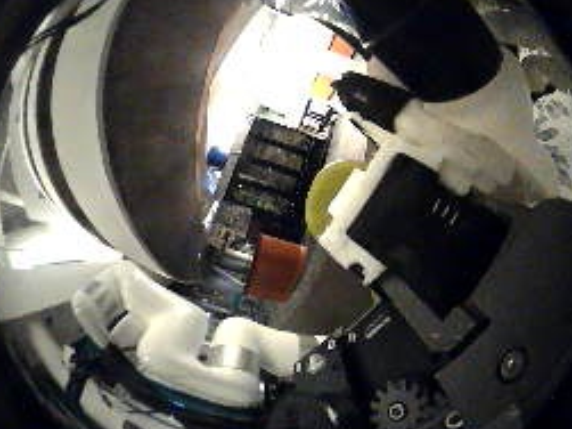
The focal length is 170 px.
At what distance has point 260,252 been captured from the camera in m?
2.777

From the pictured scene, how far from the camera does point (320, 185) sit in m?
0.756

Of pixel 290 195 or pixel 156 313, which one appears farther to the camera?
pixel 290 195

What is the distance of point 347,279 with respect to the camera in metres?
1.953

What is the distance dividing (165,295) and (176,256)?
3.659 metres

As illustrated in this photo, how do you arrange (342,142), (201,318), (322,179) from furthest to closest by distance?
1. (342,142)
2. (322,179)
3. (201,318)

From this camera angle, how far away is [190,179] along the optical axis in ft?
9.343

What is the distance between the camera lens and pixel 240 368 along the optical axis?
208 millimetres

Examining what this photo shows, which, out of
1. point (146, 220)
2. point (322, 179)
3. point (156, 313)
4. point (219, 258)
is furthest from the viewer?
point (219, 258)

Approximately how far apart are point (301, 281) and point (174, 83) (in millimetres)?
3262

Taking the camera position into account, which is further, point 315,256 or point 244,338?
point 315,256

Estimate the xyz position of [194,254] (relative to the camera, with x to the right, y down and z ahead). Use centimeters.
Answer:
(-232.0, 101.3, 410.2)

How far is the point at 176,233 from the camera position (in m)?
2.989

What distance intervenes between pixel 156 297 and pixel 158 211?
102.27 inches

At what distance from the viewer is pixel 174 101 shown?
1.627m

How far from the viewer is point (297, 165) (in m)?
3.732

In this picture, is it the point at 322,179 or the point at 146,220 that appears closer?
the point at 322,179

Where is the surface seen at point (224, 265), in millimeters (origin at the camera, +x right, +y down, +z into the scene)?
(-1928, 1600, 5194)

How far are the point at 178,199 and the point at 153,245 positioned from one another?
0.863 m

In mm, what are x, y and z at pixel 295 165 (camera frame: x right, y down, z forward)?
(194, -1073, 3730)

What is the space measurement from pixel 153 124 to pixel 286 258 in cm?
262.1

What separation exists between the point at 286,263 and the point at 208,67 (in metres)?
3.180

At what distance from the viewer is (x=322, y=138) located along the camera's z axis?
11.745 ft
